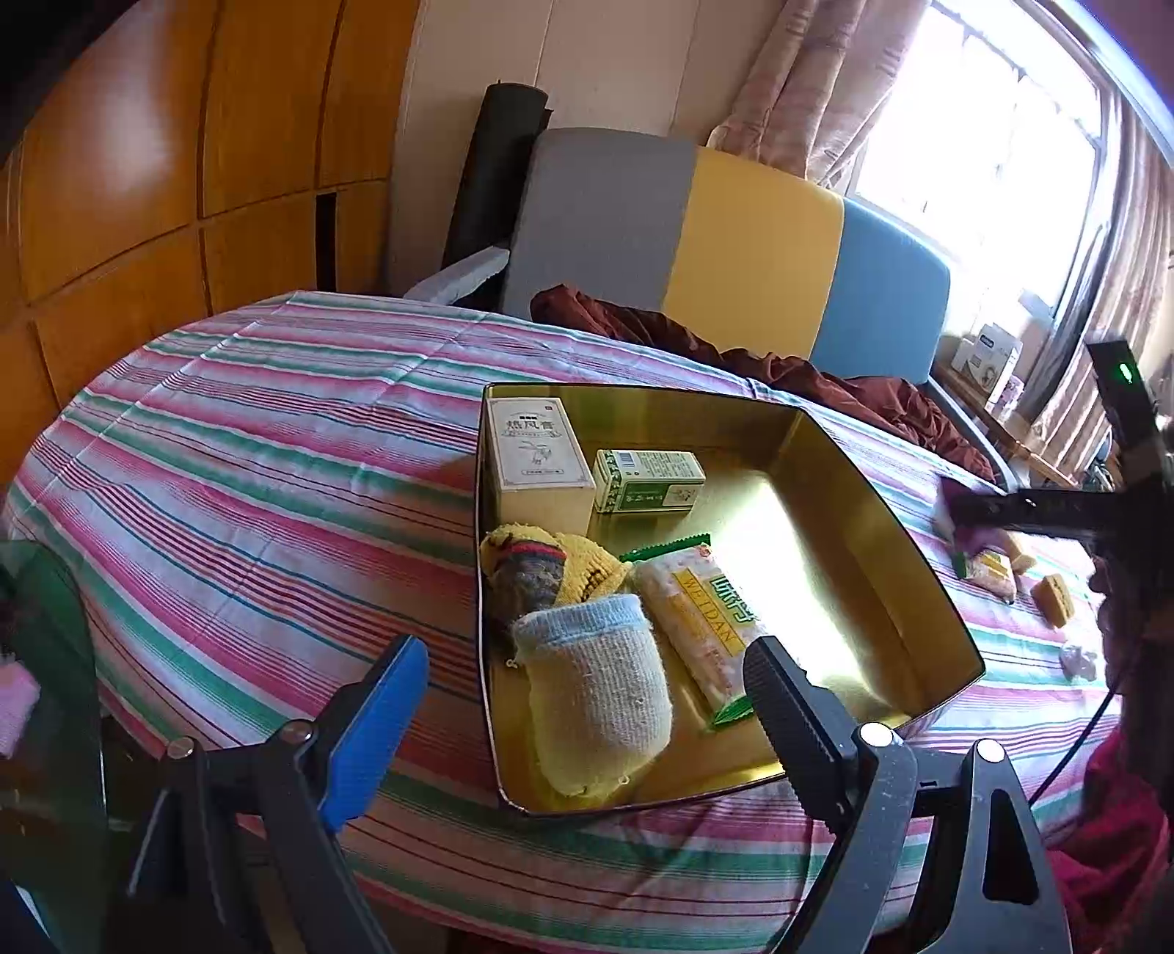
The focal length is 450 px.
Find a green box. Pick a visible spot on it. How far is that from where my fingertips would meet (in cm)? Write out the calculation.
Where the fingertips would meet: pixel (582, 631), depth ≈ 13.1 cm
Green box: pixel (650, 481), depth ≈ 28.9 cm
Forward = object depth − fingertip depth = 28.9 − 13.1 = 15.8 cm
Right of the fingertips ≈ 4.3 cm
Down from the fingertips ≈ -5.6 cm
Straight-line distance = √(forward² + right² + down²) = √(15.8² + 4.3² + (-5.6)²) = 17.3 cm
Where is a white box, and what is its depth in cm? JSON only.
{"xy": [536, 448], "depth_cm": 25.8}
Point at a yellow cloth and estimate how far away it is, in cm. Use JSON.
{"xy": [573, 572], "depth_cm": 20.6}
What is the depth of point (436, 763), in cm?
16.8
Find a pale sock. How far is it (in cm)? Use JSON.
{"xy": [595, 682], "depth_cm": 15.3}
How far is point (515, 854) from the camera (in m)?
0.145
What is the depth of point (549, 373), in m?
0.439
